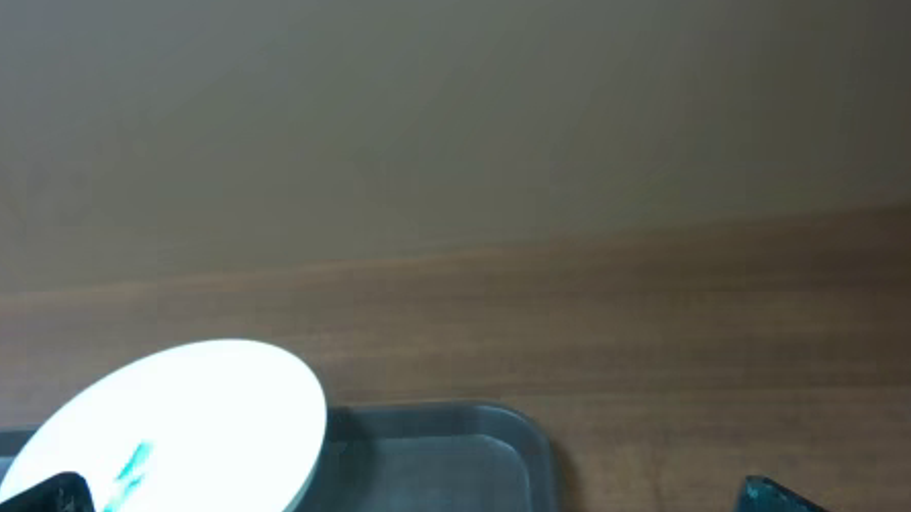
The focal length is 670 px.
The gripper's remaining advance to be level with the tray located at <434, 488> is 200 mm.
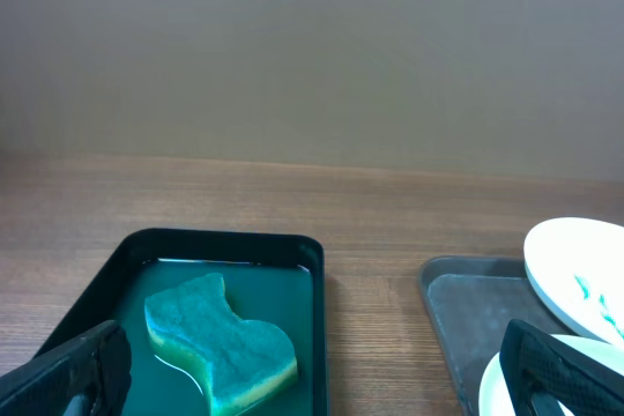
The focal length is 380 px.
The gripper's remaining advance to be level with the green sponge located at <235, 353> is 117 mm.
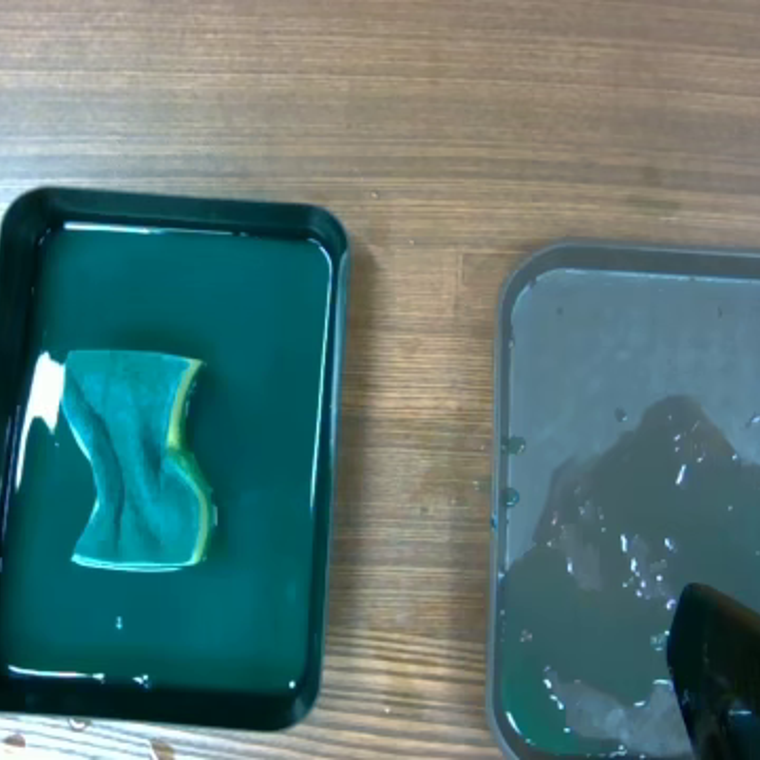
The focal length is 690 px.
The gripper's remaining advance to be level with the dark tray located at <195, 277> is 315 mm.
